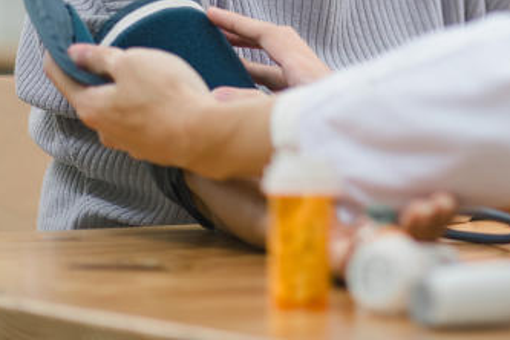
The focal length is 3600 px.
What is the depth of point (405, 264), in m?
1.80
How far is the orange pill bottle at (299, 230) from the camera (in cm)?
183.7
